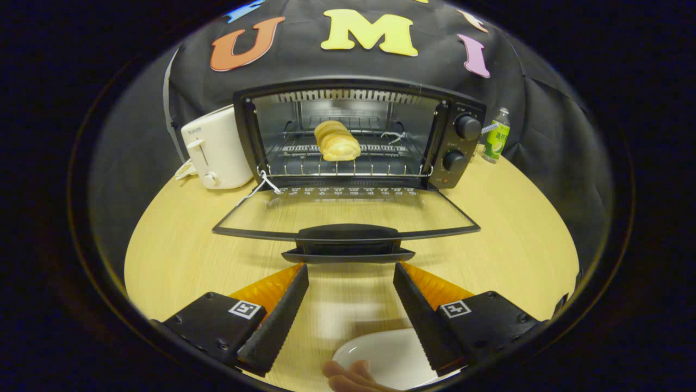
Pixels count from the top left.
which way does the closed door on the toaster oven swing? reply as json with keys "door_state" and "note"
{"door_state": "open", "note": "the door isn't closed, it's folded down toward the gripper"}

Which of the spot at pixel (223, 277) and the spot at pixel (457, 165) is at the front, depth-wise? Tell me briefly.
The spot at pixel (223, 277) is nearer.

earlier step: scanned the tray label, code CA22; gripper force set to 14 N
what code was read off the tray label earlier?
CA22

Report the depth value at the black toaster oven at pixel (457, 136). Report lengths in millimeters. Tell me briefly.
Maybe 184 mm.

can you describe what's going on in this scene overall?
a gripper with two dark jaws is facing a toaster oven on a round, light wood table, with a white appliance on one side and a green-labelled bottle on the other. a hand is reaching in at the bottom by a white dish, and colourful letters hang on a dark cloth backdrop.

What distance separates the small green bottle at pixel (496, 137) from the camera? Report lengths in millimeters. Tell me briefly.
Around 331 mm.

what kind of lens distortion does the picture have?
strong fisheye, with black edges

